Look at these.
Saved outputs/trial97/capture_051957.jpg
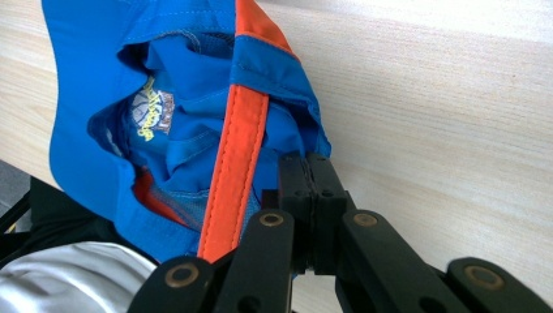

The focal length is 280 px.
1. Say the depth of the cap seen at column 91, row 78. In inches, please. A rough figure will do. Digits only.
8
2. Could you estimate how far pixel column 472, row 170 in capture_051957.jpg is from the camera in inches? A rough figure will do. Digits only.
6
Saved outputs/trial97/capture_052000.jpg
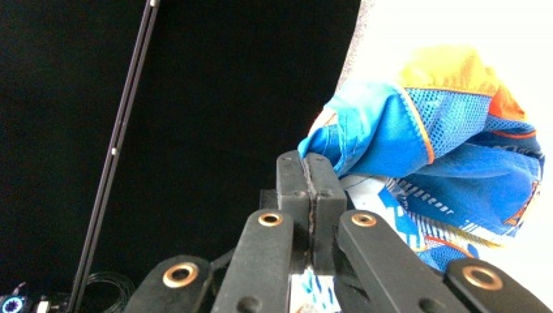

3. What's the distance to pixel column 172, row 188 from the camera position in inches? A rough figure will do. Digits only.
45
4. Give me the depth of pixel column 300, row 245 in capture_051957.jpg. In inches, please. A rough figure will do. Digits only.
3
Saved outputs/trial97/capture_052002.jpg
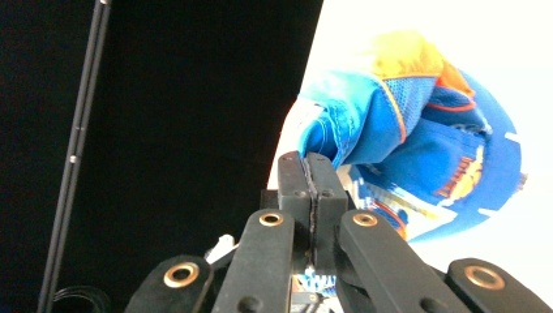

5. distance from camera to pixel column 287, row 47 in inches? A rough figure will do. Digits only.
46
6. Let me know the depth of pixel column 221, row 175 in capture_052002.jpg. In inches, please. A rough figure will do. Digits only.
48
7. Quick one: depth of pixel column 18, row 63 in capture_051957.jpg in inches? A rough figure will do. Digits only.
11
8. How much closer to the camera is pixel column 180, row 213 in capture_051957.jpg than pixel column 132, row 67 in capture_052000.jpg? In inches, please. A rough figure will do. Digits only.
29
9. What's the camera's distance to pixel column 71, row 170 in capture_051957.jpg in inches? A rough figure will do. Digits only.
9
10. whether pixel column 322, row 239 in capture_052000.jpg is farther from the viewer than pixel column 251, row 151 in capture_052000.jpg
No
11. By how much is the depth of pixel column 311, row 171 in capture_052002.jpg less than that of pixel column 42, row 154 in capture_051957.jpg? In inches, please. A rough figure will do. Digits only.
7
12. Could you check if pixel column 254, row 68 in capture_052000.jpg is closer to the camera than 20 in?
No
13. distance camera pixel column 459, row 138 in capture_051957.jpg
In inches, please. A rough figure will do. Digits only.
6
